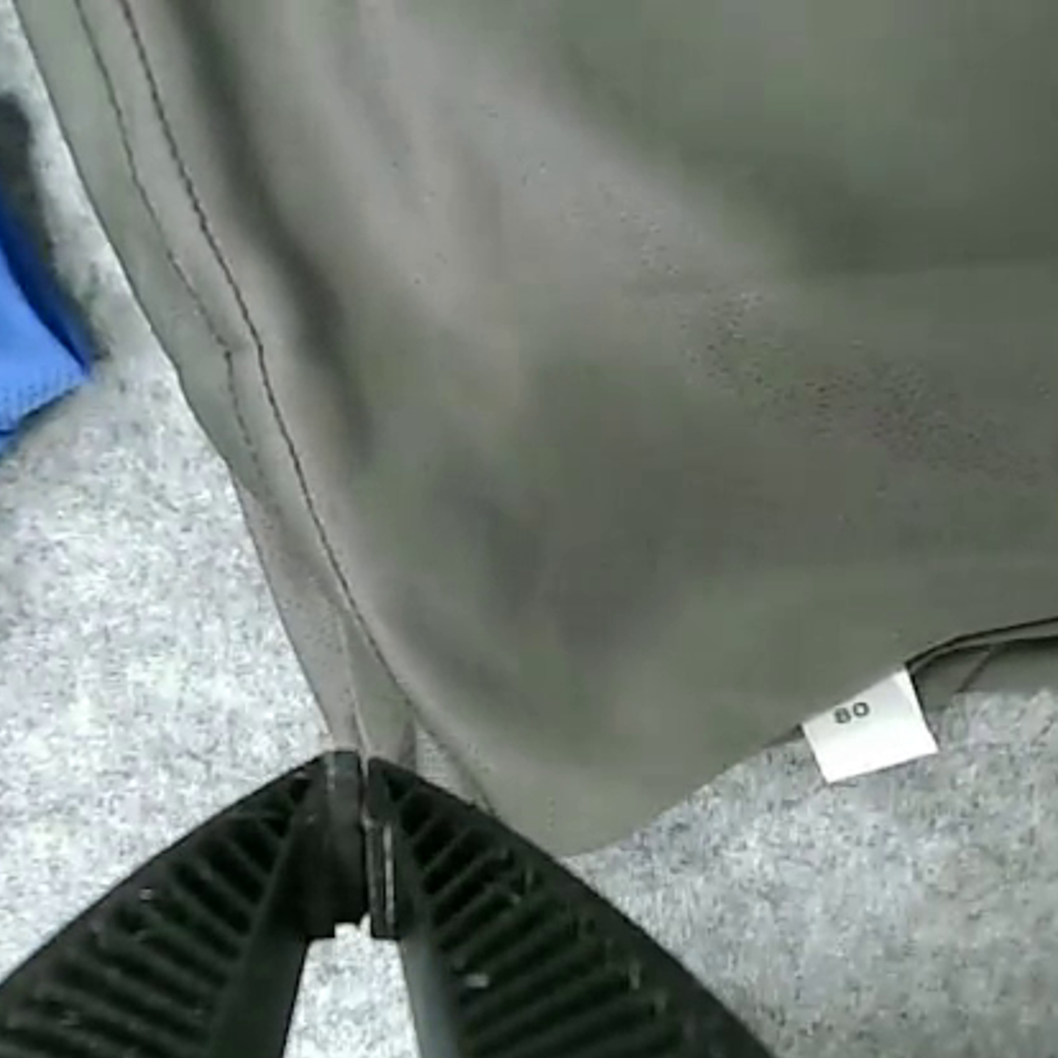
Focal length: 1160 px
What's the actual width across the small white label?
1.7 cm.
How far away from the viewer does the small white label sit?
17.1 cm.
